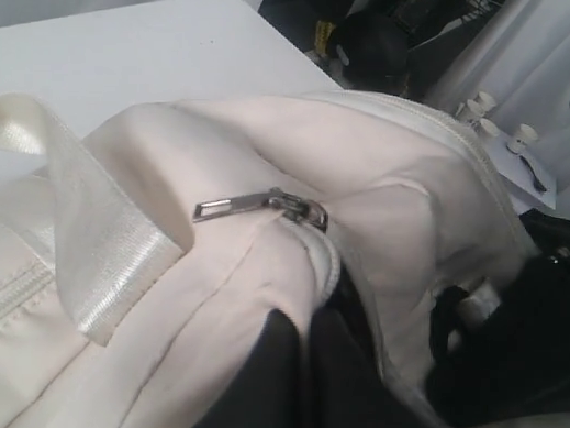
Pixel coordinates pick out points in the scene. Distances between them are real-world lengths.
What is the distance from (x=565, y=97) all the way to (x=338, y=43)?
0.82m

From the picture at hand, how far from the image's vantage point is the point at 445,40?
108.35 inches

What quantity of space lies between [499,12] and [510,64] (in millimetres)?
222

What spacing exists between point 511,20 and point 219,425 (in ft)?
6.86

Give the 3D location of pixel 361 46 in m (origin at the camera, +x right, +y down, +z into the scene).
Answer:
(0.214, -0.464, 1.494)

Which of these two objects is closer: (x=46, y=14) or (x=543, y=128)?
(x=46, y=14)

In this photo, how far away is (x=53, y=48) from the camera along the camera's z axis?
463 mm

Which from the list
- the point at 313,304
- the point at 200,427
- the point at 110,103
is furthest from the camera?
the point at 110,103

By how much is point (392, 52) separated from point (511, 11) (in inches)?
26.46

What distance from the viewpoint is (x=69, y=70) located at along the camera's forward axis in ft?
1.49

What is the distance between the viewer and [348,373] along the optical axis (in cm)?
8.8

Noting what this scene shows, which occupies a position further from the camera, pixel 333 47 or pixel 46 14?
pixel 333 47

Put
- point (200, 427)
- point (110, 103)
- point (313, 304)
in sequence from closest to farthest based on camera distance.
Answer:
point (200, 427), point (313, 304), point (110, 103)

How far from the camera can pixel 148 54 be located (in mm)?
512

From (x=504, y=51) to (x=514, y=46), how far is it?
4.0 centimetres

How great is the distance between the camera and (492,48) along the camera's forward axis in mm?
1945

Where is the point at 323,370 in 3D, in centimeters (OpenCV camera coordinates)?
(0.6, 2.6, 9.0)

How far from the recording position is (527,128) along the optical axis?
1826 mm

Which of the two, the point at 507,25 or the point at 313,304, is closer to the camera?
the point at 313,304

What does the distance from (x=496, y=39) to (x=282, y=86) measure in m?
1.63

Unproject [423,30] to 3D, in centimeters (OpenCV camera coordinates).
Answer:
(61.9, -82.1, 240.7)

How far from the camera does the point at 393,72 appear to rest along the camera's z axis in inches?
59.54

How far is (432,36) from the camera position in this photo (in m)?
2.61
